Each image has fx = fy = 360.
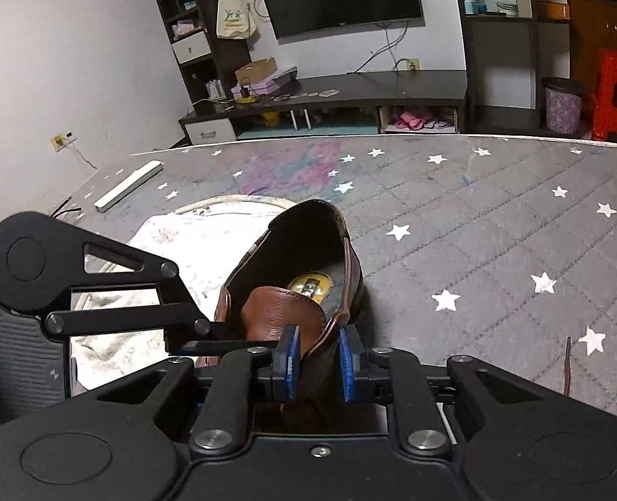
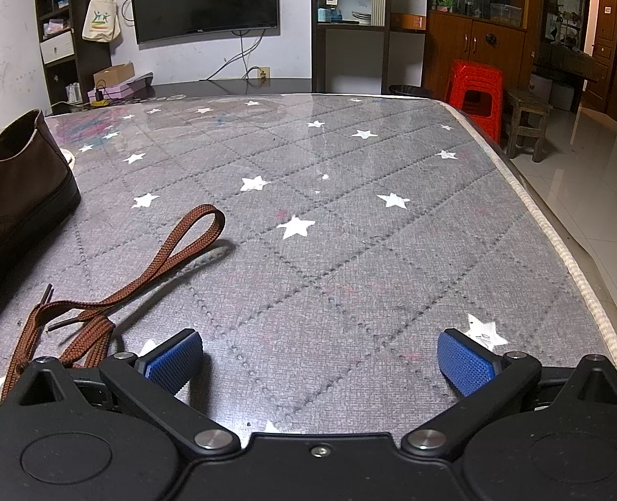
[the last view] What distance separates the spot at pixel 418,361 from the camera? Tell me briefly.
5.8 inches or so.

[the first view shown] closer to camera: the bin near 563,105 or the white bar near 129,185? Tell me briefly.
It looks like the white bar is nearer.

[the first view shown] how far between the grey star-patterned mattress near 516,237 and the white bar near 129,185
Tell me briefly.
I'd say 25.0 inches.

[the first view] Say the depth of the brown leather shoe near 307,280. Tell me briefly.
The brown leather shoe near 307,280 sits about 11.5 inches away.

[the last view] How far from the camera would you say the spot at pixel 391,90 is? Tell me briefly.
The spot at pixel 391,90 sits about 73.2 inches away.

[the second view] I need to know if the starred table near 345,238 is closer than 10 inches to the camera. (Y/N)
Y

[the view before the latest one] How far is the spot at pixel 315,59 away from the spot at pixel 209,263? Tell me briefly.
Around 91.6 inches.

